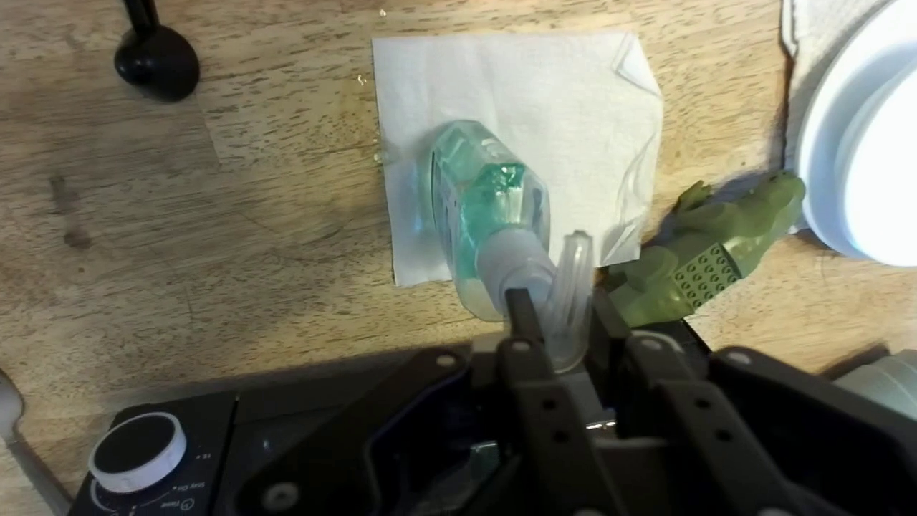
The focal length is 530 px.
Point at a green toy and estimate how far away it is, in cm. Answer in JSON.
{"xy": [660, 285], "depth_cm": 30.4}
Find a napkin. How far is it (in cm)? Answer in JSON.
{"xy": [559, 90], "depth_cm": 29.7}
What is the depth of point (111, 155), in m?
0.279
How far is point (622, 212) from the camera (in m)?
0.333
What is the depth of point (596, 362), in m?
0.148
